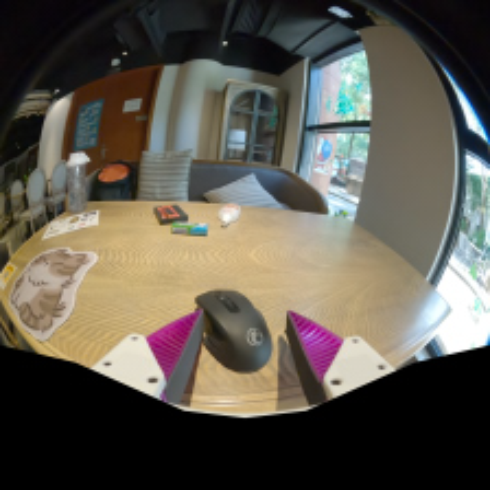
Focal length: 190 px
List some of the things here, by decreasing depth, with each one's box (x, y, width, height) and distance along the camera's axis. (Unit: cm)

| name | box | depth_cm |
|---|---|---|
| glass door cabinet | [221, 81, 63, 85] | 209.8 |
| white printed paper | [122, 98, 20, 16] | 190.6 |
| dark leather sofa | [88, 160, 240, 54] | 153.1 |
| striped pillow | [203, 173, 81, 35] | 138.3 |
| striped pillow | [136, 149, 56, 52] | 131.9 |
| white small object | [219, 203, 22, 25] | 54.5 |
| black and red box | [153, 206, 35, 19] | 50.2 |
| black computer mouse | [195, 291, 76, 81] | 16.8 |
| white small object | [92, 335, 74, 63] | 7.2 |

